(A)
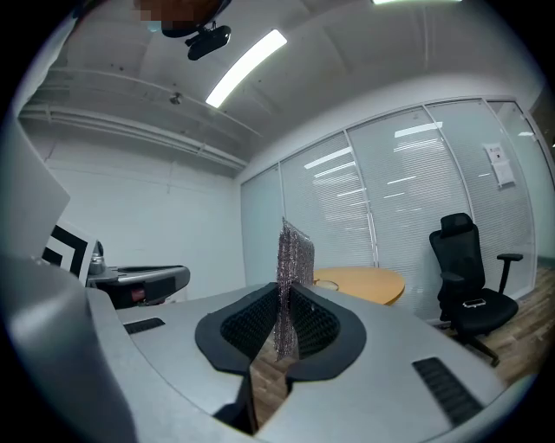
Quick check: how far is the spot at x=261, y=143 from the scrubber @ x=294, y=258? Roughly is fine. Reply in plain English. I'd say 2.5 m.
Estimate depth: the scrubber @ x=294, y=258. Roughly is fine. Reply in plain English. I'd estimate 0.1 m.
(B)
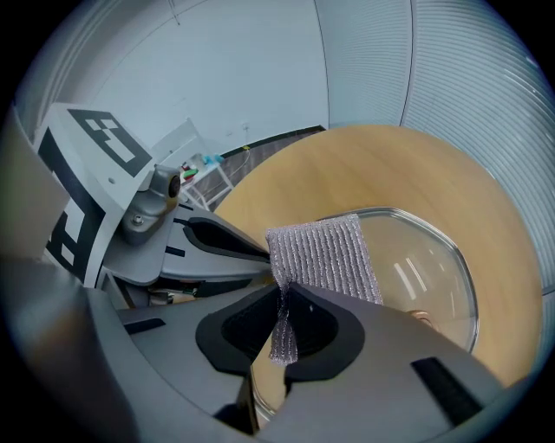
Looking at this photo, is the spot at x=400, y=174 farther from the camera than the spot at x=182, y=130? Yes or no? no
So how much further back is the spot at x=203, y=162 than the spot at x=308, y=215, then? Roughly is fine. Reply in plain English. Roughly 0.7 m farther from the camera.
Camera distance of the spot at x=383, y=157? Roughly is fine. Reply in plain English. Approximately 0.2 m.
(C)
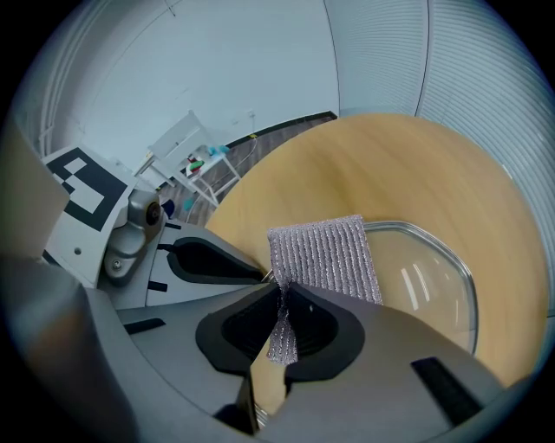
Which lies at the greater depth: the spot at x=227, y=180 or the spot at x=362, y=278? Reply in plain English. The farther one is the spot at x=227, y=180.
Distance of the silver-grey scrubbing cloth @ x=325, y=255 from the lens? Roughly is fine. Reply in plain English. Somewhere near 0.1 m.
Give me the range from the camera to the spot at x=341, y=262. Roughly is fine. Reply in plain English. 0.1 m from the camera.
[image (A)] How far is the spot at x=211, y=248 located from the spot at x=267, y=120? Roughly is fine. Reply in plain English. Just about 2.5 m.
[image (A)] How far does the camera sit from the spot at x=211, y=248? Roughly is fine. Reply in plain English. I'd say 2.0 m.
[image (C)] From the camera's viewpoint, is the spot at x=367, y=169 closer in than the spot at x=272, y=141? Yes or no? yes
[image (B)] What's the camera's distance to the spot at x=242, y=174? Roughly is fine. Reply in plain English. I'd estimate 1.5 m.
